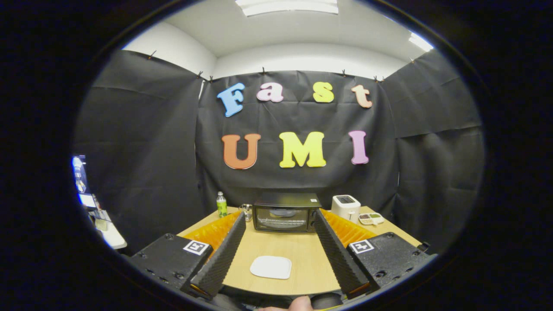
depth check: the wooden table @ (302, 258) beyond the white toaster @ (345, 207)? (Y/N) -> N
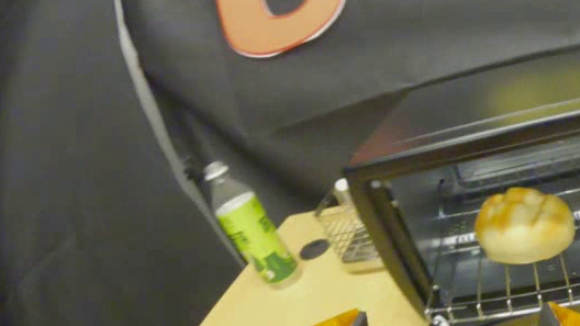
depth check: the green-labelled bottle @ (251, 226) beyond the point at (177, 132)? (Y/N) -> N
